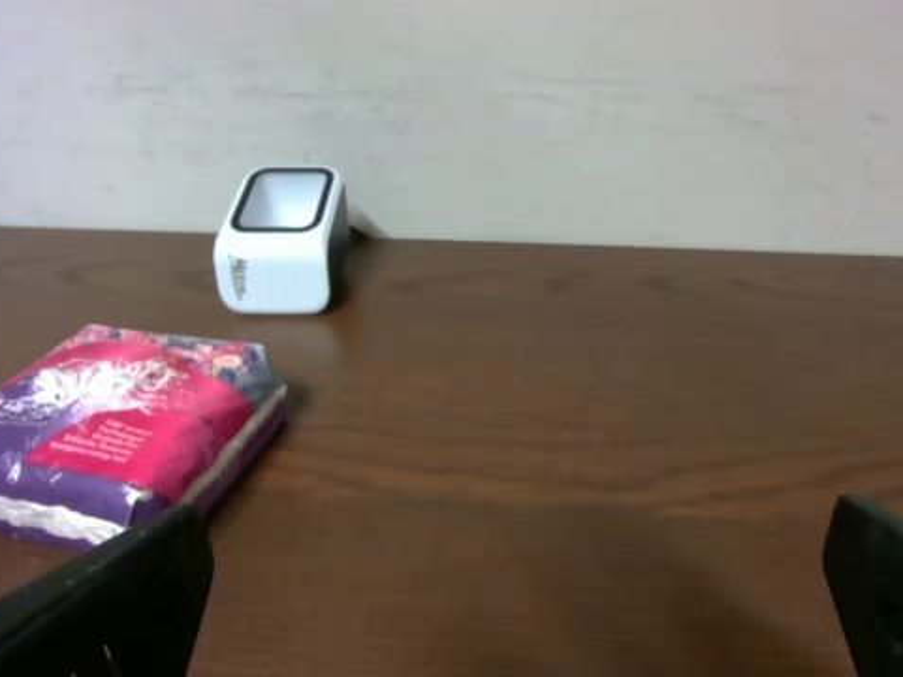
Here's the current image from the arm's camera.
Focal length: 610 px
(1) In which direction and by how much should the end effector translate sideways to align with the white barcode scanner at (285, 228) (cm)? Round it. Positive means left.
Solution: 17
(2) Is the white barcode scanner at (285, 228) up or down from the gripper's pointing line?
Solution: down
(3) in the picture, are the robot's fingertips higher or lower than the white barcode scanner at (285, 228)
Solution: lower
